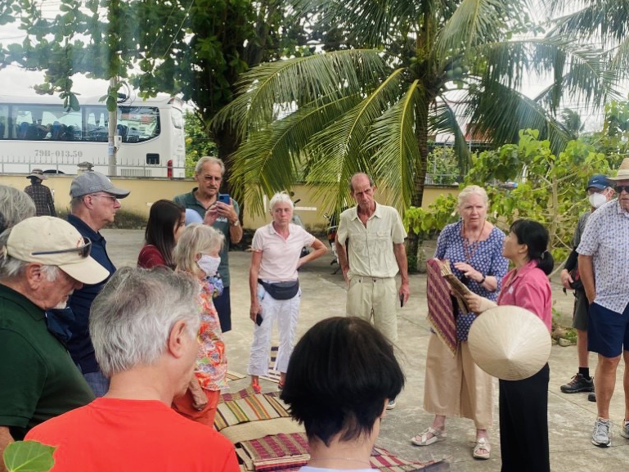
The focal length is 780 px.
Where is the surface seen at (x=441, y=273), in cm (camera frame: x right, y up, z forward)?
(76, -23, 466)

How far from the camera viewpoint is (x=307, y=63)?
10.6 metres

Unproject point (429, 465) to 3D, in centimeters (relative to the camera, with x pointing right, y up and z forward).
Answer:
(61, -122, 408)

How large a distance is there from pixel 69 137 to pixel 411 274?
15.4 m

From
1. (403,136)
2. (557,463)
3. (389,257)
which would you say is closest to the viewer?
(557,463)

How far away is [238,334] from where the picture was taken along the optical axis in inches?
321

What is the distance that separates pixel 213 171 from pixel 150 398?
4036 mm

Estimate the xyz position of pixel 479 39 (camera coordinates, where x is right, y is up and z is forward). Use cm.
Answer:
(214, 253, 1013)

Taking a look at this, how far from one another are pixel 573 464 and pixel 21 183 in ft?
61.7

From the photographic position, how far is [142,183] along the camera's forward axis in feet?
64.8

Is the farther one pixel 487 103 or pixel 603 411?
pixel 487 103

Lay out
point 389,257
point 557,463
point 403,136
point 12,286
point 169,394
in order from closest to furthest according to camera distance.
point 169,394, point 12,286, point 557,463, point 389,257, point 403,136

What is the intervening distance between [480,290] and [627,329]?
99cm

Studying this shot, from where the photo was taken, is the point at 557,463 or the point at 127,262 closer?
the point at 557,463

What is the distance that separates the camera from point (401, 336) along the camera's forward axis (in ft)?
26.8

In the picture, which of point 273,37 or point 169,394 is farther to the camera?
point 273,37

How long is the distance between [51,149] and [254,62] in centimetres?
1400

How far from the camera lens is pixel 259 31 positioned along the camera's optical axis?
12061mm

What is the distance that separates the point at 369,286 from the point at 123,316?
4261 millimetres

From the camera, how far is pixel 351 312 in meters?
6.02

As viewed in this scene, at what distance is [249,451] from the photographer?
4043 mm

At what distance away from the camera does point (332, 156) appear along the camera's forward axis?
399 inches

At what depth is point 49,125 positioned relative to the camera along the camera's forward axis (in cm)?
2435
